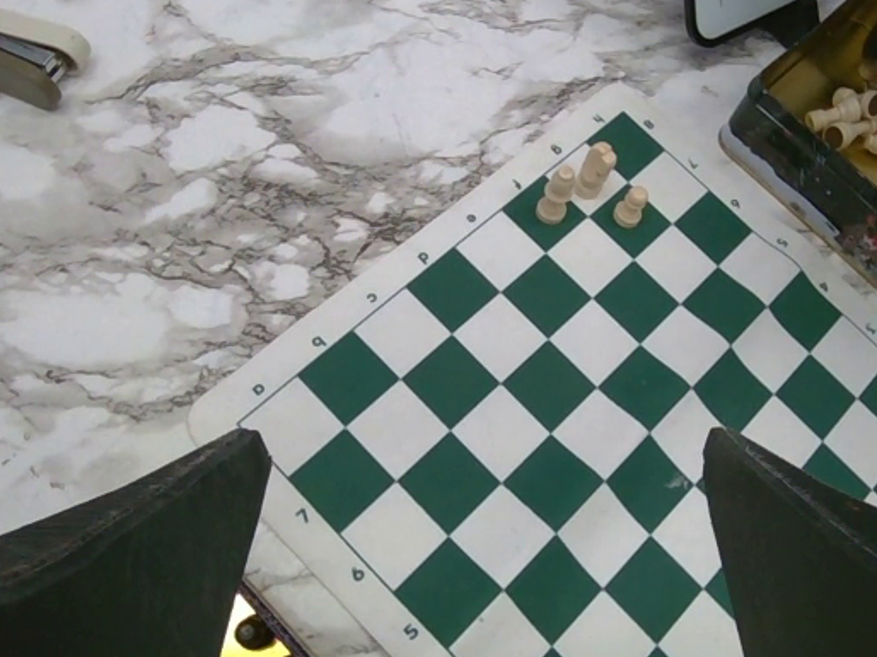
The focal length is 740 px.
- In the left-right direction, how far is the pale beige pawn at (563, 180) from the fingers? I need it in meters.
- It comes to 0.034 meters right.
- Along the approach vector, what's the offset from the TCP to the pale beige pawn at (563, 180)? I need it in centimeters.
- The pale beige pawn at (563, 180) is 24.7 centimeters ahead.
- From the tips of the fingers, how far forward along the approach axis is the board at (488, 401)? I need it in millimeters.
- The board at (488, 401) is 146 millimeters ahead.
